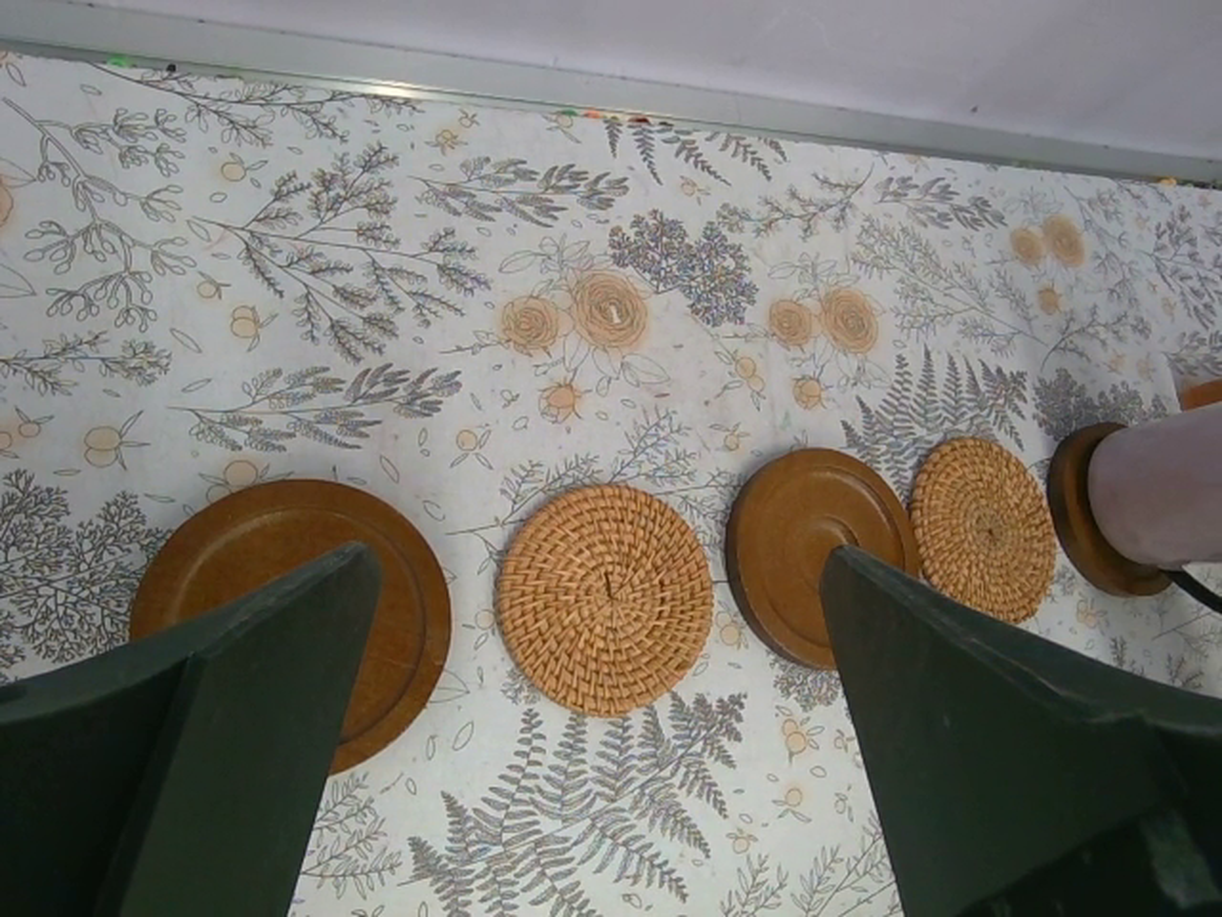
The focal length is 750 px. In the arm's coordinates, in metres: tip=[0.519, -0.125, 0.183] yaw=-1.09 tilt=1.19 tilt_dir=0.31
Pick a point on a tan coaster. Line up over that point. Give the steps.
Tan coaster: at (604, 587)
Going straight down, the gripper lands at: (447, 621)
Offset right in the image ≈ 0.066 m
Offset up in the image ≈ 0.017 m
Image right, in the arm's axes = (cos(yaw), sin(yaw)) = (cos(-1.09), sin(-1.09)) = (0.462, -0.887)
Image up, in the arm's axes = (-sin(yaw), cos(yaw)) = (0.887, 0.462)
Move = offset right × image right + offset up × image up = 0.066 × (0.462, -0.887) + 0.017 × (0.887, 0.462) = (0.046, -0.051) m
New position = tip + move = (0.519, -0.125) + (0.046, -0.051) = (0.565, -0.176) m
Length of the move = √(0.046² + (-0.051)²) = 0.069 m
Lined up before moving (within 0.02 m)? 0.069 ≥ 0.02, so no
